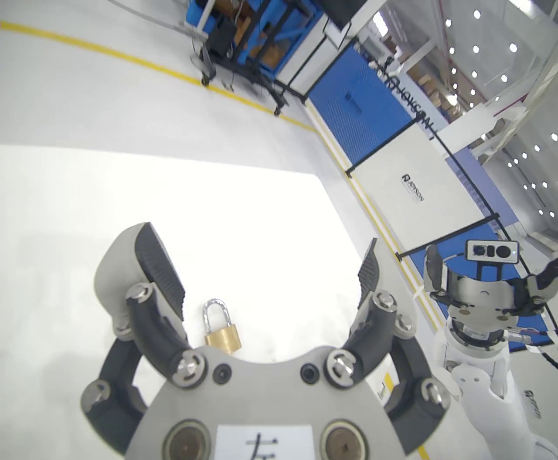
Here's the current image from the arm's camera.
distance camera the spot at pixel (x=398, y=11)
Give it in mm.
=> approx. 4650 mm
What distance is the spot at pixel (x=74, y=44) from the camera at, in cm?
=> approx. 113.0 cm
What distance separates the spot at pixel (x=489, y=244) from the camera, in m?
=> approx. 0.296 m
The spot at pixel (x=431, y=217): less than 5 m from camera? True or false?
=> true
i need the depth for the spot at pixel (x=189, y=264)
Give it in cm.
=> approx. 30.4 cm
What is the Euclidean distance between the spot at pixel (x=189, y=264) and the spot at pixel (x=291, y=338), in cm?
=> approx. 22.0 cm
